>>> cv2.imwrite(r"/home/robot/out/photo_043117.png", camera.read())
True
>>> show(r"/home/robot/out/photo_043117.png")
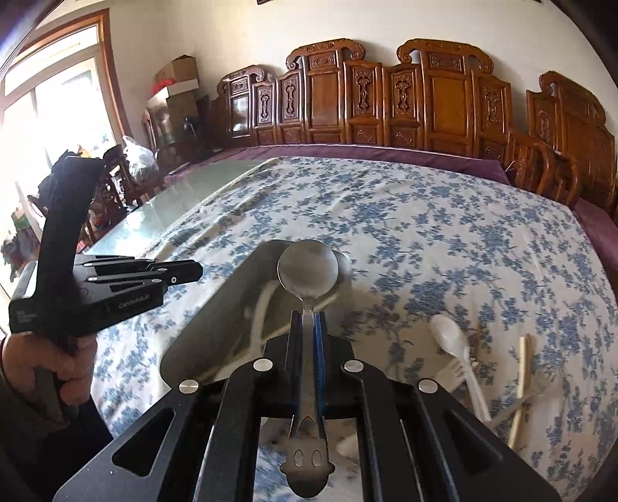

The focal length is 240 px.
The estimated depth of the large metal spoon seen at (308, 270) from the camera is 16.5cm.
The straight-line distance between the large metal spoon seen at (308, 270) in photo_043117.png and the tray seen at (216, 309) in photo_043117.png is 13.5cm.
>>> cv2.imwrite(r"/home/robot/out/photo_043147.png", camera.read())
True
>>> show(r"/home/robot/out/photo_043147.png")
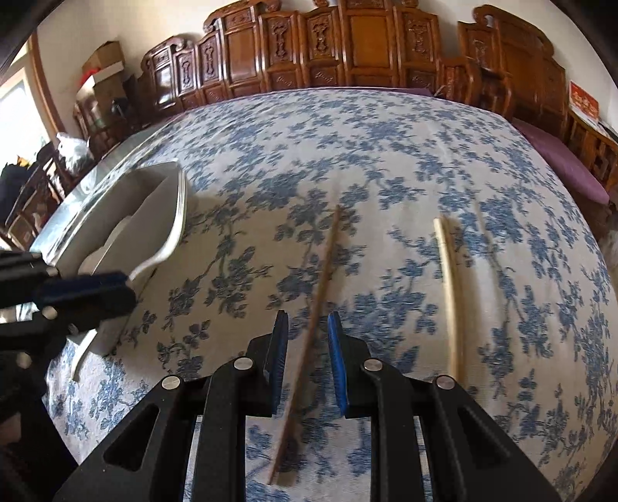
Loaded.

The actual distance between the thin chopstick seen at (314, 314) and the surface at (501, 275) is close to 14.7cm.
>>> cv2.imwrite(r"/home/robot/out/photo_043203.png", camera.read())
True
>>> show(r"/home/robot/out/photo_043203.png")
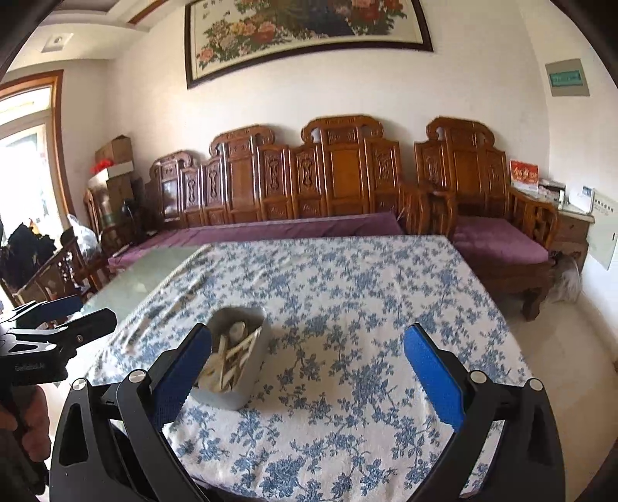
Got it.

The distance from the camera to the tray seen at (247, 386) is 33.4cm.
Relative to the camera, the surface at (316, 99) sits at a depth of 129.1cm.
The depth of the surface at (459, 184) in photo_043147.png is 20.6cm.
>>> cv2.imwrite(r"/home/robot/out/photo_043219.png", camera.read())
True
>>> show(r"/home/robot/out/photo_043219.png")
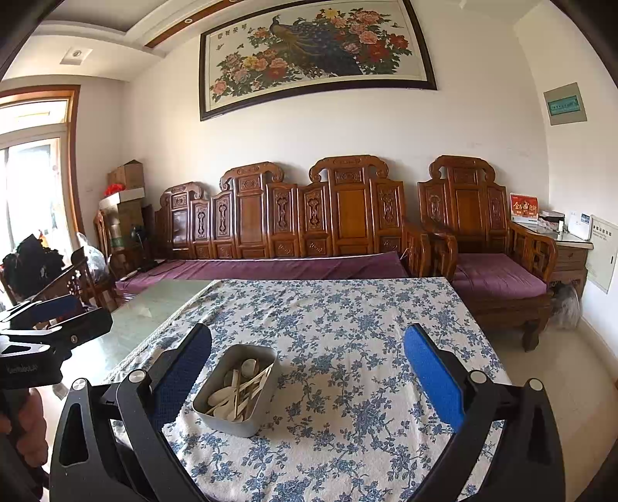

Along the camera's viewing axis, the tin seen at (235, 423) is 30.6cm out.
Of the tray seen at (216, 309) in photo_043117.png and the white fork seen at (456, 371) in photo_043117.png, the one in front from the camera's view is the white fork.
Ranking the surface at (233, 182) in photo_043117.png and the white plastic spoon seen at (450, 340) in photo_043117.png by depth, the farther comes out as the surface at (233, 182) in photo_043117.png.
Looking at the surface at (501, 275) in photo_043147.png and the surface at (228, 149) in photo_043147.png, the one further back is the surface at (228, 149) in photo_043147.png.
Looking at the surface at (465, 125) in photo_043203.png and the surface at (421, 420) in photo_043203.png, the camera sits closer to the surface at (421, 420) in photo_043203.png.
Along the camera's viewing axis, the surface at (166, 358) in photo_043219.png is 8.0cm out.
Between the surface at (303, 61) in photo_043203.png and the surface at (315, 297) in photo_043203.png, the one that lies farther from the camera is the surface at (303, 61) in photo_043203.png.
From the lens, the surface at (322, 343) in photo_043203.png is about 43.9cm away.
